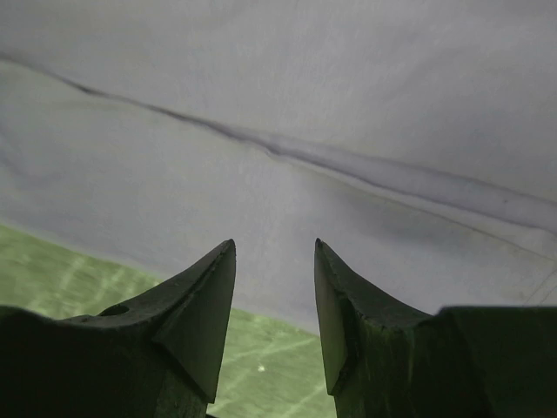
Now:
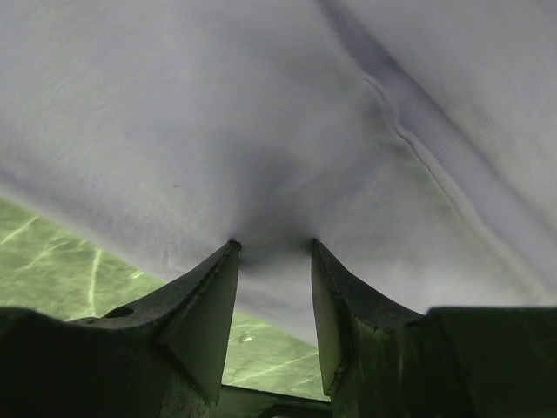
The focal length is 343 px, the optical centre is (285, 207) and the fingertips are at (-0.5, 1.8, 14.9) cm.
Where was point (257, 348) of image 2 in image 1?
[272, 380]
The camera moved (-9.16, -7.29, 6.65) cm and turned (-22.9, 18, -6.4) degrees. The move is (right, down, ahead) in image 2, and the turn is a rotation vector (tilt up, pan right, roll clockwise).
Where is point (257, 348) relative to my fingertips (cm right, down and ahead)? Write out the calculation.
In image 1: (272, 380)
Lens distortion: small
With the camera's turn undone = (272, 380) rotated by (22.9, -18, 6.4) degrees = (154, 227)
Parallax in y = 227 - 348 = -121 px
Pixels from centre = 227 - 207 = 20 px
Depth = (focal length * move down - pixels from centre * move ahead) / parallax = (343 * (-7.29) - 20 * 6.65) / (-121) = (-2500.47 - 133) / (-121) = -2633.47 / (-121) = 21.8 cm
Right of the camera = (x - centre x) * depth / focal length = (257 - 285) * 21.8 / 343 = -1.8 cm
Down from the camera = (y - centre y) * depth / focal length = (348 - 207) * 21.8 / 343 = 9.0 cm
From the fingertips = (right, down, depth) - fingertips = (-1.8, 9.0, 21.8) - (-0.5, 1.8, 14.9) = (-1.3, 7.2, 6.9) cm
Between the fingers? no
